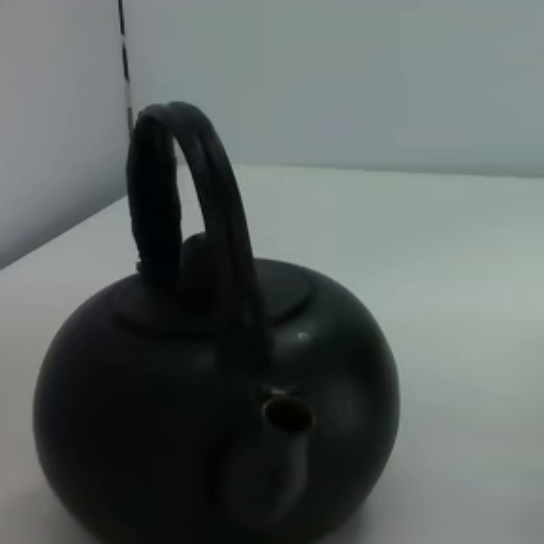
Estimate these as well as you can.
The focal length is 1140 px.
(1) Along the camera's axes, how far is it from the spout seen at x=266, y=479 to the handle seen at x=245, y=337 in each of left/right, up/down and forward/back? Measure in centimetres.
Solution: Left 0.7 cm, then up 4.5 cm, then forward 0.4 cm
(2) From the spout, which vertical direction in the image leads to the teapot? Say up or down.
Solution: Up
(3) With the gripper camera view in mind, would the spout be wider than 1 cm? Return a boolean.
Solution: True
